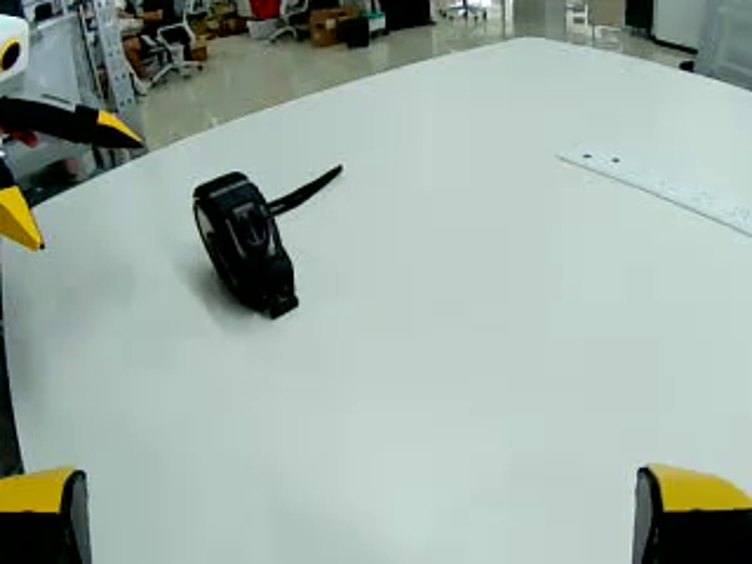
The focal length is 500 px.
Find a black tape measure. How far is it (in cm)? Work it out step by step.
Pixel: (233, 215)
Edges: (267, 201), (272, 316)
Span in the image = √((272 − 267)² + (316 − 201)²) = 115 px
Actual span ≈ 8.1 cm
Depth = focal length × actual span ÷ span in the image = 500 × 8.1 ÷ 115 = 35.2 cm
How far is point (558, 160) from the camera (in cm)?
51.9
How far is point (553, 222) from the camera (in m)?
0.418
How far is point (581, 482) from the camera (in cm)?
21.6
